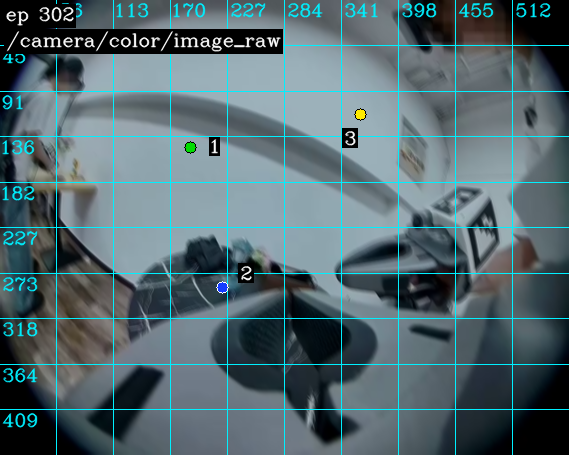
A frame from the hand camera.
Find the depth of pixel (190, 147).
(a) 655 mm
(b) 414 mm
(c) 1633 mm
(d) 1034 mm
(a)
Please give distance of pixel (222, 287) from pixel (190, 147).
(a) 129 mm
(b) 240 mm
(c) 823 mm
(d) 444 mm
(c)
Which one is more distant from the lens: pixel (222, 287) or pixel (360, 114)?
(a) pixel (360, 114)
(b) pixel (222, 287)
(a)
